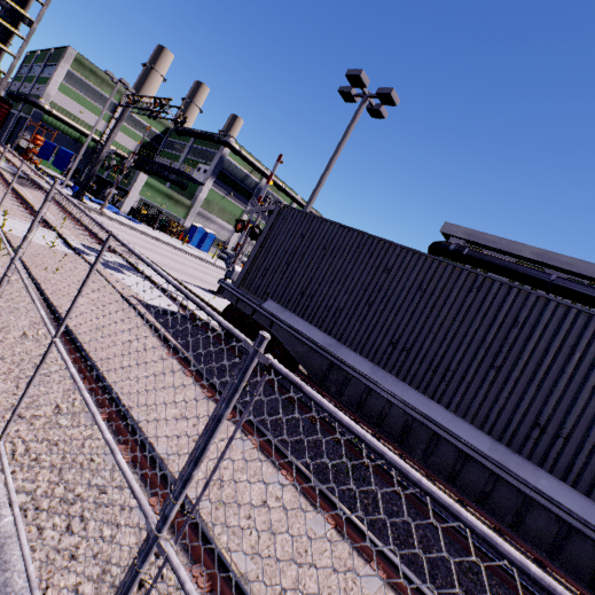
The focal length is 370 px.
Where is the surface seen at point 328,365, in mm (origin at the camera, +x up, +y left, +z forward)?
(-1360, -626, 7645)

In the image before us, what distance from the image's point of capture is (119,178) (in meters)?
27.1

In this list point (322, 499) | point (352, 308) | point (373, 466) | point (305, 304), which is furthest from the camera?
point (305, 304)

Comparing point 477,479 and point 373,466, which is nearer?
point 477,479

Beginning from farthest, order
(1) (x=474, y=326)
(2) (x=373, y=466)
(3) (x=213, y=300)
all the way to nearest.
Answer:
1. (3) (x=213, y=300)
2. (2) (x=373, y=466)
3. (1) (x=474, y=326)

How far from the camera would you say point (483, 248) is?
77.8 feet

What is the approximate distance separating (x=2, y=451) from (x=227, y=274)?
1416cm

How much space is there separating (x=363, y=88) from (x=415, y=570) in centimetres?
1370

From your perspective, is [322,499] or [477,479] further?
[477,479]

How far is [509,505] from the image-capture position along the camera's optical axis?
5.49 m

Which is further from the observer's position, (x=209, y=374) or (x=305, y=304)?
(x=305, y=304)

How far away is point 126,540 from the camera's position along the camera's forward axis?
3.01 meters

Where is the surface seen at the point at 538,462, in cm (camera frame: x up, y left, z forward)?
(-235, -346, 551)

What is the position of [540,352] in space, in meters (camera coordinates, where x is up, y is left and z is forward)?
(-0.83, -3.75, 5.81)

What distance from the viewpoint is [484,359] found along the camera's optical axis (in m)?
6.21

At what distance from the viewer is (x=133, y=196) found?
135 feet

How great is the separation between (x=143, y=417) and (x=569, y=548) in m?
5.72

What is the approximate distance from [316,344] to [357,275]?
171cm

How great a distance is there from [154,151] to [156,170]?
801 centimetres

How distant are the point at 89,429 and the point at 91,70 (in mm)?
58480

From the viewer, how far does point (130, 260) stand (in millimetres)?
14260

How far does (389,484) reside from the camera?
6.66 metres

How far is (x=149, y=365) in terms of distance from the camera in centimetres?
620
